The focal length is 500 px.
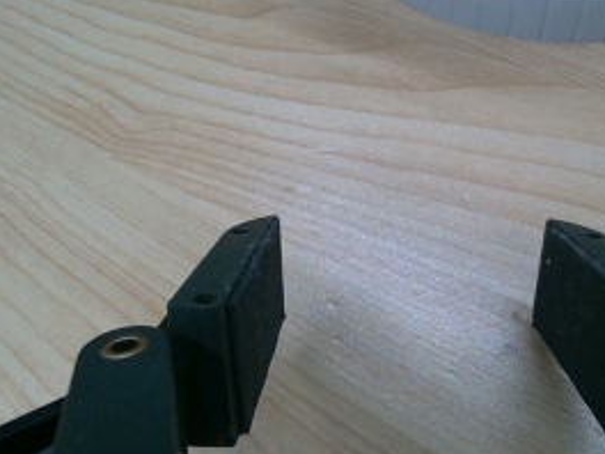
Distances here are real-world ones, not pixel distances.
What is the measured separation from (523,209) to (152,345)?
0.09m

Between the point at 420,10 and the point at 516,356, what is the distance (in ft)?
0.41

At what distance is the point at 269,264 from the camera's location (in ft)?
0.30

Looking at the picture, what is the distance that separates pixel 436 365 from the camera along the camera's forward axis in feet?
0.34

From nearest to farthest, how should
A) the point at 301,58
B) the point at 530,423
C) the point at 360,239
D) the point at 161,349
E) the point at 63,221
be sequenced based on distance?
the point at 161,349, the point at 530,423, the point at 360,239, the point at 63,221, the point at 301,58

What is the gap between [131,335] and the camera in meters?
0.07

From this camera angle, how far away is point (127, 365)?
0.06 meters

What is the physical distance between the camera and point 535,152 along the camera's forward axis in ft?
0.42

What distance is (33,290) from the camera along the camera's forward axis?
0.14 metres

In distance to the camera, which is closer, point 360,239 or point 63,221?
point 360,239

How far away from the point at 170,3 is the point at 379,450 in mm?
182

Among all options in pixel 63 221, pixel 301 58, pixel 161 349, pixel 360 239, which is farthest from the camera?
pixel 301 58

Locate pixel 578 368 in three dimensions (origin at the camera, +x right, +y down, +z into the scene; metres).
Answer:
(0.045, 0.023, 0.075)

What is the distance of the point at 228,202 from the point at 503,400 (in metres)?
0.09

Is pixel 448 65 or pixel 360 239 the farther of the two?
pixel 448 65

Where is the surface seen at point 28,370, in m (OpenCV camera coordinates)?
(-0.064, 0.034, 0.126)

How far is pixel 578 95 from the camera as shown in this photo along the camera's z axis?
0.14 meters

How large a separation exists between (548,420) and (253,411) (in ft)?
0.20

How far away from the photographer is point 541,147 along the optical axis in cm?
13.0

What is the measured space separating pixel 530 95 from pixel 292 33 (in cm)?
8.5

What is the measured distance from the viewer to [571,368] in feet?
0.27

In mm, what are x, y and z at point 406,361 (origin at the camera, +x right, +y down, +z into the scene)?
(23, 29, 106)

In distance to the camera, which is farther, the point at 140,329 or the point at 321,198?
the point at 321,198
